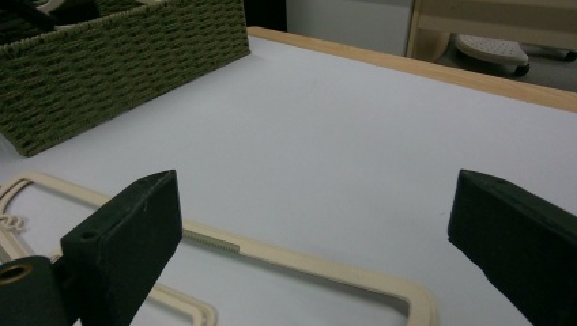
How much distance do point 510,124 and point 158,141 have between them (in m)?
0.40

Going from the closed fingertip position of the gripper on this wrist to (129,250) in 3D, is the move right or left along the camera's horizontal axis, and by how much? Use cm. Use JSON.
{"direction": "left", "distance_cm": 4.4}

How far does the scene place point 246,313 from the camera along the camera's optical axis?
7.80 inches

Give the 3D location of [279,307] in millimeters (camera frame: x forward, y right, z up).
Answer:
(199, -6, -98)

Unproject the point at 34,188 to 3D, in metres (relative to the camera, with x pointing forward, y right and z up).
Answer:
(0.318, -0.274, -0.027)

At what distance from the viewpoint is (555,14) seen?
104.1cm

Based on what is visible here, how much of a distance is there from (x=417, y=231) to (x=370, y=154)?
9.9 centimetres

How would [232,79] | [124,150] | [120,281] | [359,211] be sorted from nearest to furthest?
1. [120,281]
2. [359,211]
3. [124,150]
4. [232,79]

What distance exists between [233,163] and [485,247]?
0.26 metres

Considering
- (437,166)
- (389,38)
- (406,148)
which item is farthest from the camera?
(389,38)

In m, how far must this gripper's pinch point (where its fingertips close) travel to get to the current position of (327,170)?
0.18

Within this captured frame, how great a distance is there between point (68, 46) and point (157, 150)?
160 mm

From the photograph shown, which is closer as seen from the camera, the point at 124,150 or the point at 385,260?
the point at 385,260

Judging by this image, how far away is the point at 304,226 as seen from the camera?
0.25m

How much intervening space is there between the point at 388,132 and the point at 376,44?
4.369 ft

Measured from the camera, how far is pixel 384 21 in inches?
55.28

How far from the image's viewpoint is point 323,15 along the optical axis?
61.55 inches

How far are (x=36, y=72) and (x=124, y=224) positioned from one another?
389 mm

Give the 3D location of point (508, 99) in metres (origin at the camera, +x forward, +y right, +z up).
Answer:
(0.354, 0.266, 0.076)

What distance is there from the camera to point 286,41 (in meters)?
0.59

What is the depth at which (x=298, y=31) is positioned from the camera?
1709 mm

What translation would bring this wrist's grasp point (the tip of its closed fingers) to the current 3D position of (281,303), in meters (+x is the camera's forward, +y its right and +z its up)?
(0.089, -0.014, -0.090)

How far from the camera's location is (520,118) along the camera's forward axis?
325 mm

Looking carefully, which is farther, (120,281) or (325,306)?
(325,306)

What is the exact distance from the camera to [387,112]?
36.2cm

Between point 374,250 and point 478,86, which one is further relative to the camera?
point 478,86

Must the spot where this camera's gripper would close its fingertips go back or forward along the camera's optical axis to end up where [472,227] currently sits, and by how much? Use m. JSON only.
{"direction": "back", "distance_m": 0.028}
